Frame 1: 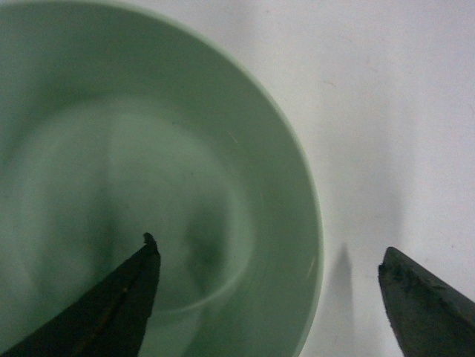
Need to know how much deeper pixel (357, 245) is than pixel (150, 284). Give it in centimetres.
2.7
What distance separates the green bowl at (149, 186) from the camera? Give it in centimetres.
11.3
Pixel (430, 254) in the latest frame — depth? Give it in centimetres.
11.8
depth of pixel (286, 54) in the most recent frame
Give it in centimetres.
11.7
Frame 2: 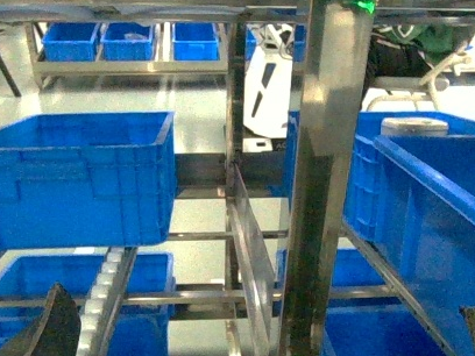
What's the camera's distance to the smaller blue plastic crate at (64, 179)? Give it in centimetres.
69.2
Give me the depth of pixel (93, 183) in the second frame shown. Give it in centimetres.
69.9
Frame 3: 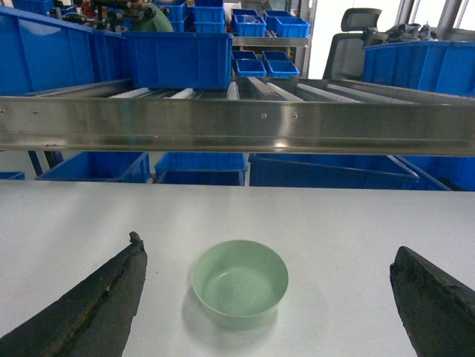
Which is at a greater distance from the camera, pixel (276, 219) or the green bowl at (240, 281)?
pixel (276, 219)
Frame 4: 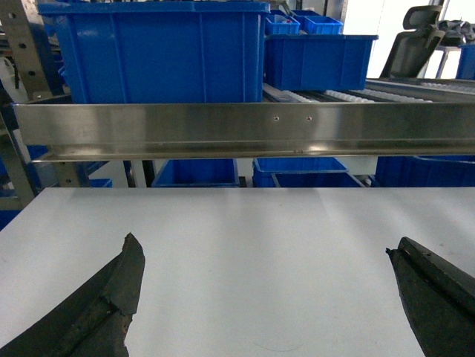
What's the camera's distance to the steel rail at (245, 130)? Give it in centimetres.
52.7
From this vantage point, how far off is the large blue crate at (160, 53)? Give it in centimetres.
47.7
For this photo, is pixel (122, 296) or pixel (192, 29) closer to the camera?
pixel (122, 296)
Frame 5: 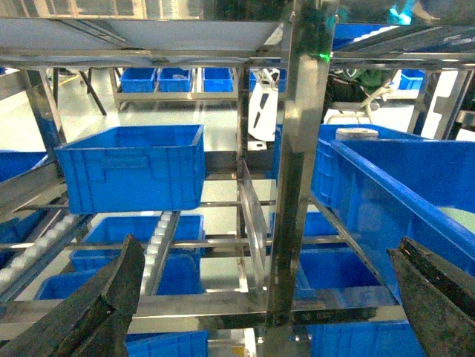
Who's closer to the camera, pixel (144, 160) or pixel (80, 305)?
pixel (80, 305)
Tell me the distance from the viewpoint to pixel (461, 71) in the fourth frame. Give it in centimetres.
139.7
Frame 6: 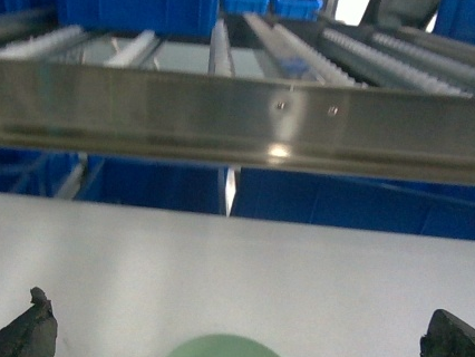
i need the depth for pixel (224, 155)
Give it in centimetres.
51.6
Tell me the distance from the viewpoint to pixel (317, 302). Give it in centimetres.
46.4
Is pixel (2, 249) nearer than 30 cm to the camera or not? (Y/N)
N.
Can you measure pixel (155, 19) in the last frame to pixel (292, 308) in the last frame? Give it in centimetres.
69.9
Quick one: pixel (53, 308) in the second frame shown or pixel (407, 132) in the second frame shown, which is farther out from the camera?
pixel (407, 132) in the second frame shown
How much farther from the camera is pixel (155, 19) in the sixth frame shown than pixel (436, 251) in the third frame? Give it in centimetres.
44.5
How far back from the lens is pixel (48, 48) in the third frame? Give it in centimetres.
70.3
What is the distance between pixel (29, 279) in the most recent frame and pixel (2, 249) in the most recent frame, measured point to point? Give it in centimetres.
6.1
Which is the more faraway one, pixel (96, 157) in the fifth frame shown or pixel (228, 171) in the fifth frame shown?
pixel (228, 171) in the fifth frame shown
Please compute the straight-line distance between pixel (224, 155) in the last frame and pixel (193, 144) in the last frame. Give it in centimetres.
3.8
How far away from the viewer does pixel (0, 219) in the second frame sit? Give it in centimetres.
70.4
